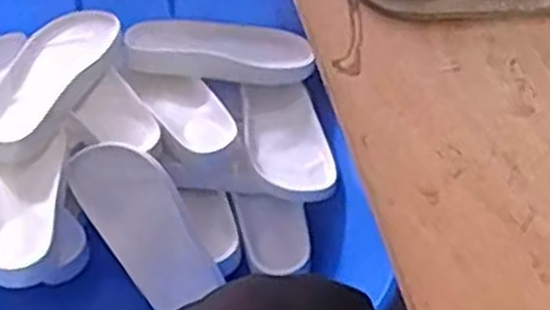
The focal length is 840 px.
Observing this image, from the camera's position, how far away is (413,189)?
42.1cm

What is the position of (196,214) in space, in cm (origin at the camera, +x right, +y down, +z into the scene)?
(-9.0, 6.8, 96.3)

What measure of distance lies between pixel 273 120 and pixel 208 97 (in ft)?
0.270

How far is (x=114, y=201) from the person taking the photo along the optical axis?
3.068 ft

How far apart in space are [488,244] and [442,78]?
0.100 metres

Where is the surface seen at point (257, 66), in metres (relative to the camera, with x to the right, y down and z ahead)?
(-0.022, -0.109, 1.031)

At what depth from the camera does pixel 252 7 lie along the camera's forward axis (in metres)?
1.045

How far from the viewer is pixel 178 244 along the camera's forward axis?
3.132 ft

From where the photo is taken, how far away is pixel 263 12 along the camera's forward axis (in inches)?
41.02

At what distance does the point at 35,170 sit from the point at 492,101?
1.922 feet

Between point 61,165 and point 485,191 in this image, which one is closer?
point 485,191

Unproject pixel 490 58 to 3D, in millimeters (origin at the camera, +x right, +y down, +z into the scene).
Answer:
(120, -54, 467)

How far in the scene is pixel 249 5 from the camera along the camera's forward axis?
41.13 inches

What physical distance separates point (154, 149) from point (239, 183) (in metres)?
0.105

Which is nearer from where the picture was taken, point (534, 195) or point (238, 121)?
point (534, 195)

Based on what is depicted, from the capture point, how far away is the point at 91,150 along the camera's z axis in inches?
35.78

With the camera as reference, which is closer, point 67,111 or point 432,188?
point 432,188

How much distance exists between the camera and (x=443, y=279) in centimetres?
39.5

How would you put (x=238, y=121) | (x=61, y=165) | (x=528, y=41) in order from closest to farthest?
1. (x=528, y=41)
2. (x=61, y=165)
3. (x=238, y=121)

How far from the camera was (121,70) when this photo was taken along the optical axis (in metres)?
1.034

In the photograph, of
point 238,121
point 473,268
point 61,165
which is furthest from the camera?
point 238,121

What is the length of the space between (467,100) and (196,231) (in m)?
0.551

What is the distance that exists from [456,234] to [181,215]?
1.880ft
